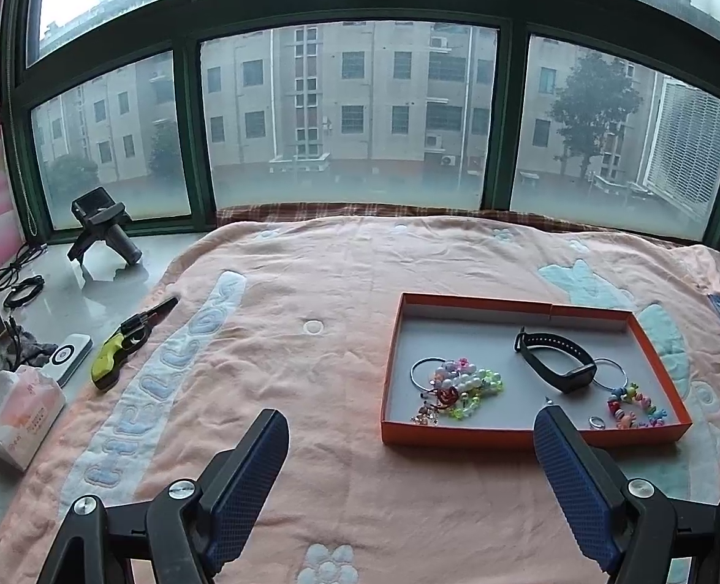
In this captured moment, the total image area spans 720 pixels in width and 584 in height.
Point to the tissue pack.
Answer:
(22, 417)

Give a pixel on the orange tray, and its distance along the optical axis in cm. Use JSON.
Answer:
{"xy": [507, 438], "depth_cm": 27.0}

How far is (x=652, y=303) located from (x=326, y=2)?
72.4cm

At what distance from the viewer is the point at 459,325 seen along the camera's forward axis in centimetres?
42.6

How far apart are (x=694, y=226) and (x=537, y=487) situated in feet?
2.763

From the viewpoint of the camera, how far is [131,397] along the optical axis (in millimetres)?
355

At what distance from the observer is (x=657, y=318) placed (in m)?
0.419

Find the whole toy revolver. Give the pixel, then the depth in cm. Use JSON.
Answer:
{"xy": [127, 343], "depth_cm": 41.7}

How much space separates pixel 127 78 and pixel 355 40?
19.82 inches

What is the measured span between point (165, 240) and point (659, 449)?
0.903 metres

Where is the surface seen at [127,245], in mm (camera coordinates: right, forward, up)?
(-462, 638, 94)

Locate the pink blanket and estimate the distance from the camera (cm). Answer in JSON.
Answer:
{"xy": [298, 374], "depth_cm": 37.4}

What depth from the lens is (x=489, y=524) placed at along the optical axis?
8.88 inches

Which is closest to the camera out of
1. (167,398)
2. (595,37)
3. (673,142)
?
(167,398)

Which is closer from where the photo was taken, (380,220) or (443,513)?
(443,513)

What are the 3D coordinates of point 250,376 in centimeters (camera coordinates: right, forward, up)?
(-11.5, 37.2, -8.6)

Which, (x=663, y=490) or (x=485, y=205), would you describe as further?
(x=485, y=205)

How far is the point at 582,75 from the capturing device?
52.9 centimetres

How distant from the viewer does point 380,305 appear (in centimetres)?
47.2

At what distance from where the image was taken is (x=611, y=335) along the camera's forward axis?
0.393 meters

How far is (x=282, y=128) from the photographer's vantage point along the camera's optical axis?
0.673m
